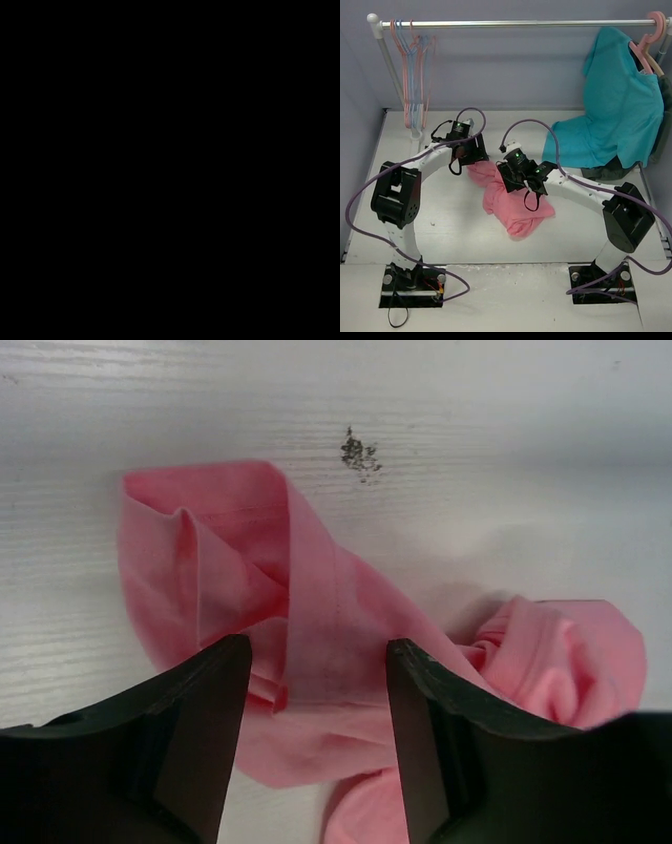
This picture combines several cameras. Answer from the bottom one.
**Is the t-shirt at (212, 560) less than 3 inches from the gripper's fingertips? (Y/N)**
Y

